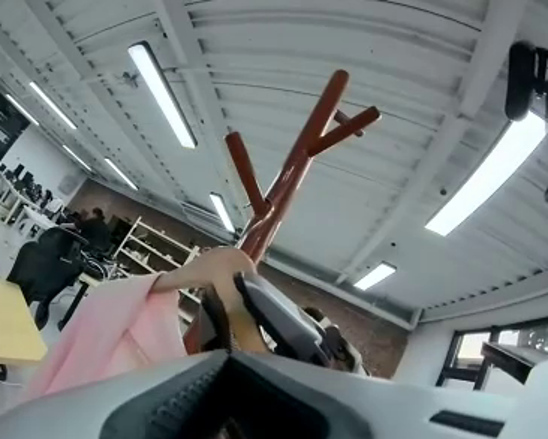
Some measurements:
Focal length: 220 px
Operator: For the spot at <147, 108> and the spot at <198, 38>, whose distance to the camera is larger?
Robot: The spot at <147, 108>
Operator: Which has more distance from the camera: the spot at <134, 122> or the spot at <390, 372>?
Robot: The spot at <390, 372>
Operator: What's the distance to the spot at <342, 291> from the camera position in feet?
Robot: 14.0 feet
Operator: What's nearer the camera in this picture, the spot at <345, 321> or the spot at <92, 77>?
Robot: The spot at <92, 77>
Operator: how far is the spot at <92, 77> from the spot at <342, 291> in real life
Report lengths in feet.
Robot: 17.8 feet
